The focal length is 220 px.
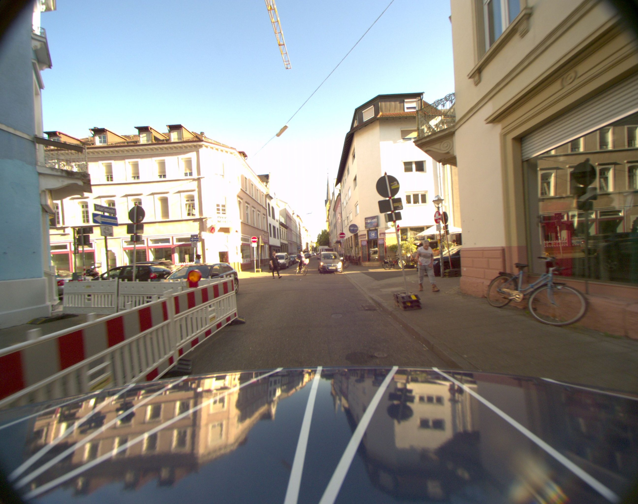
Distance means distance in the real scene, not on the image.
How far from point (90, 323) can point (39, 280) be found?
6.21ft

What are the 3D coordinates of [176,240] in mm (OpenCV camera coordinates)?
(-12826, -1291, 20005)

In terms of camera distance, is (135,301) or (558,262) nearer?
(558,262)

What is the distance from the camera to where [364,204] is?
68.7 feet

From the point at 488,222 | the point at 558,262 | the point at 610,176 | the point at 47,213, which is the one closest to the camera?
the point at 558,262

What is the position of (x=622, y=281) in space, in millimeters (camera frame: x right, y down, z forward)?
(4713, 415, 3496)

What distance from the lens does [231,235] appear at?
20.9 m

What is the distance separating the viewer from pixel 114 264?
20.0 m

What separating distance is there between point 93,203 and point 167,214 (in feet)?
21.3

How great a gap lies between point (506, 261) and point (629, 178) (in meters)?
5.30

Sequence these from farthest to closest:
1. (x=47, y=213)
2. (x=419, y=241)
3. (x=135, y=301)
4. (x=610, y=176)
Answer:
(x=419, y=241), (x=47, y=213), (x=610, y=176), (x=135, y=301)

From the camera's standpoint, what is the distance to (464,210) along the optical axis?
6.00 metres

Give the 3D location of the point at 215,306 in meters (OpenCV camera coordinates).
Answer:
(-2.02, 1.00, 4.32)

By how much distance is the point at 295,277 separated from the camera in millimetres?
15522

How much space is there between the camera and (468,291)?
5.90 metres

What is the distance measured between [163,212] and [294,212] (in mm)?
49430

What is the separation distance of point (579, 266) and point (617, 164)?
17.8 feet

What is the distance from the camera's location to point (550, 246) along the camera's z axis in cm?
463

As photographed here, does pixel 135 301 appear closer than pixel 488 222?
No

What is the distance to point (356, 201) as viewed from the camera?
2281 centimetres

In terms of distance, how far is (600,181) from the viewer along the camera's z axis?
618 cm

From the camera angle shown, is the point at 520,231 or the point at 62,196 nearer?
the point at 520,231

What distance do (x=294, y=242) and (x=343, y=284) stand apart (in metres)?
56.9
